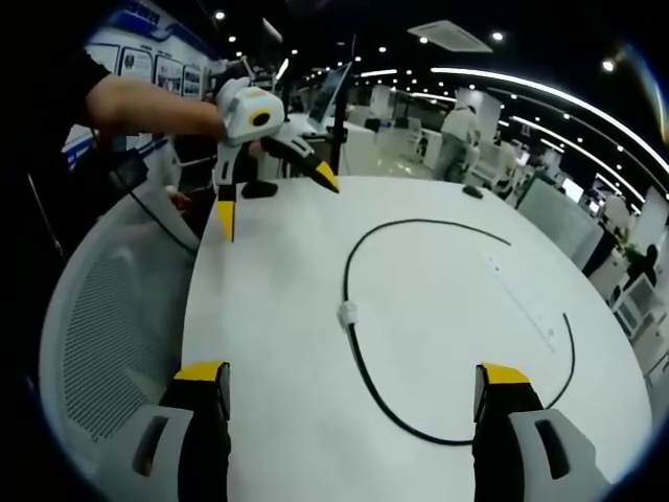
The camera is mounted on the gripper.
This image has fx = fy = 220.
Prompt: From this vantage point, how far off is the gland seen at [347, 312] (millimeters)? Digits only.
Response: 283

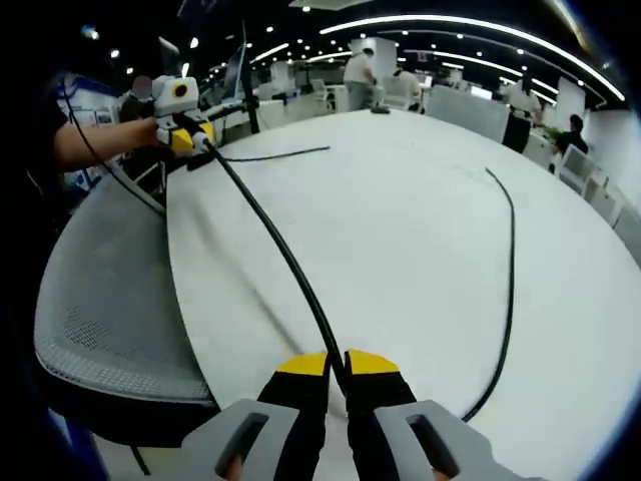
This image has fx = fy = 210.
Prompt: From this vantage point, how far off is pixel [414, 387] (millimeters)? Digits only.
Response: 133

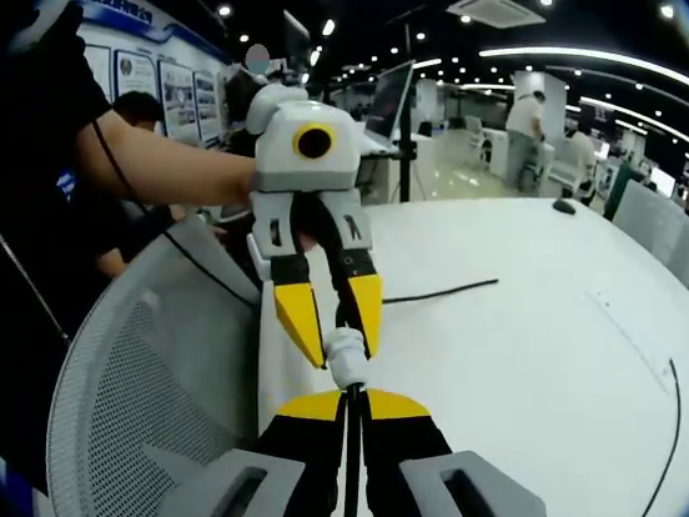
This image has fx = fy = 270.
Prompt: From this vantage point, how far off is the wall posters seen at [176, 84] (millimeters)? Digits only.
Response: 2156

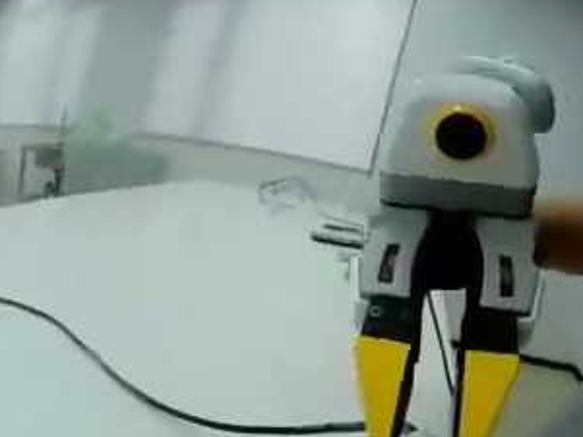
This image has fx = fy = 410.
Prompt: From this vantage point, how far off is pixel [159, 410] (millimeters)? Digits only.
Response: 334

